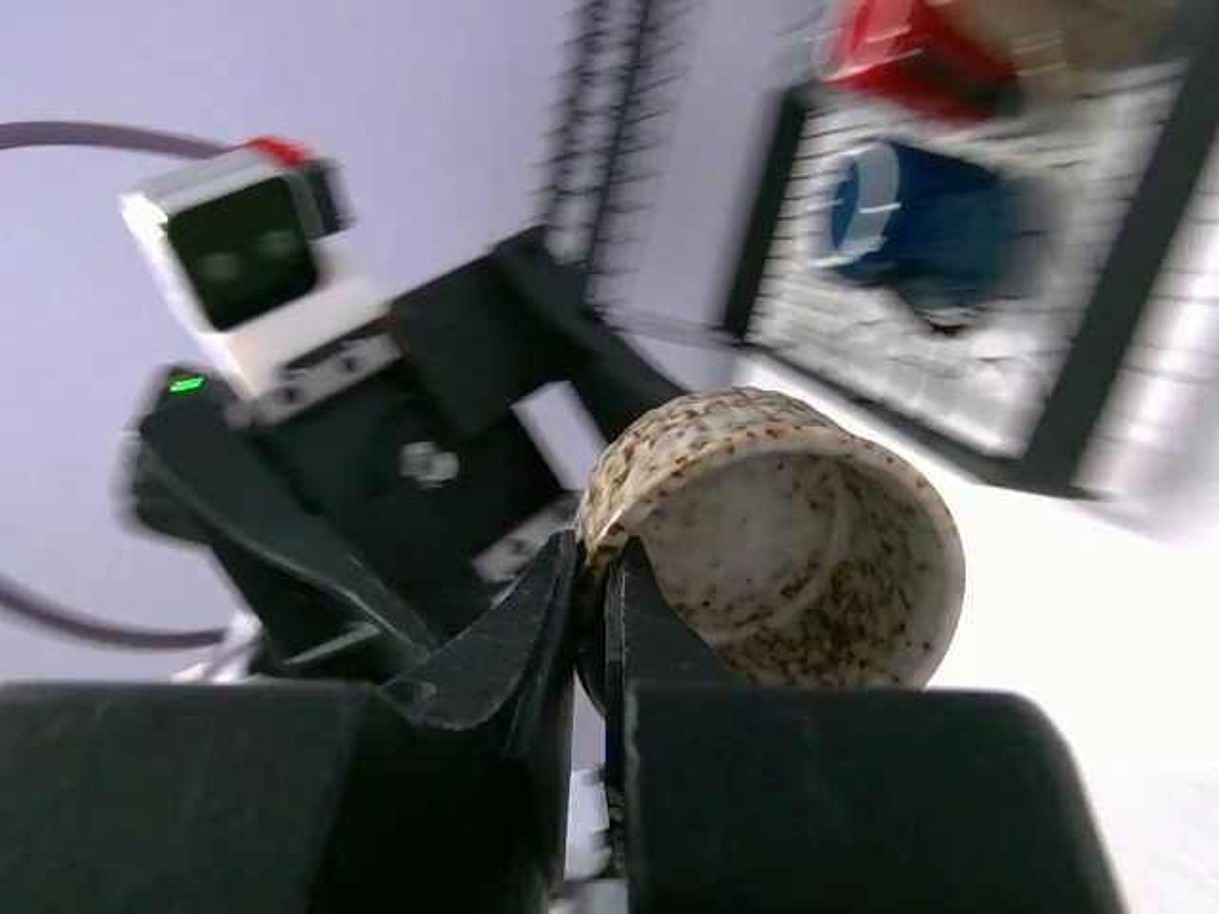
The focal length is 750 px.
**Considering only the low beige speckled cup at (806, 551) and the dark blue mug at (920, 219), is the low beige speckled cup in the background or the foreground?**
the foreground

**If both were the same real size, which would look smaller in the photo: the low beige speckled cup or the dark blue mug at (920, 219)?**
the dark blue mug

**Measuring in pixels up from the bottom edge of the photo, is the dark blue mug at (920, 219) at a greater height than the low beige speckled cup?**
yes

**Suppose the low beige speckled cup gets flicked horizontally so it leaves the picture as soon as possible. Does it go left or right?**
right

